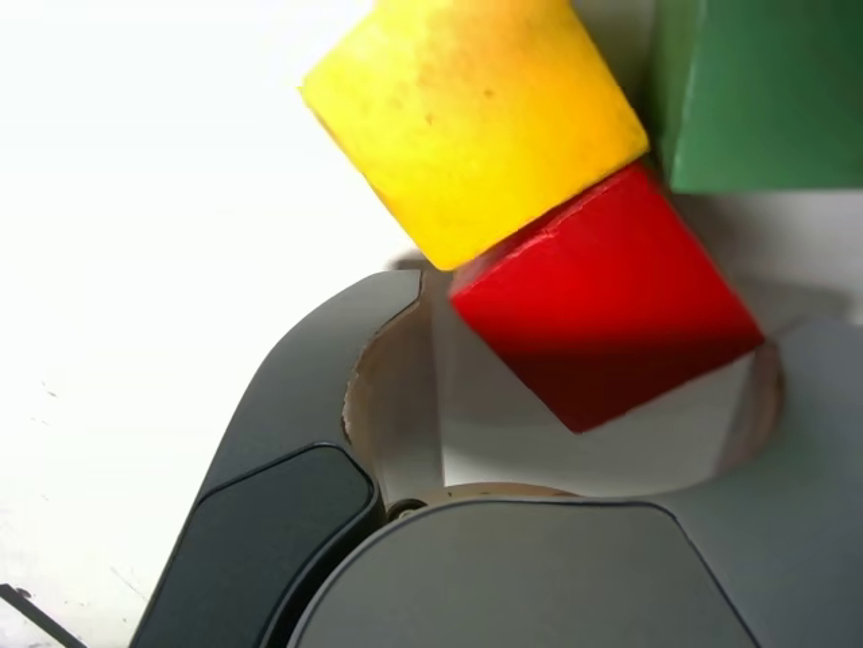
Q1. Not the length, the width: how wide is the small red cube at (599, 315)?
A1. 4.1 cm.

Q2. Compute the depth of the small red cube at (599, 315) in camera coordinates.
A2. 9.8 cm.

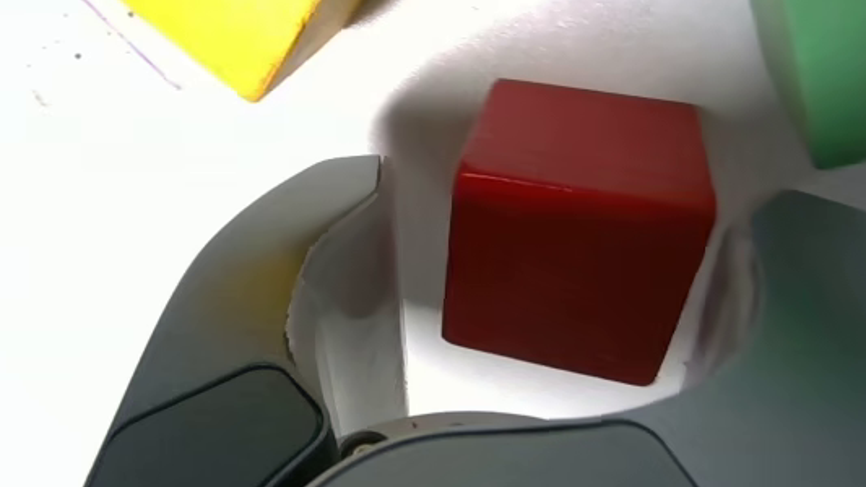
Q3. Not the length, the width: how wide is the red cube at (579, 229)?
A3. 3.9 cm.

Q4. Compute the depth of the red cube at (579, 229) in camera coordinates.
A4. 9.9 cm.

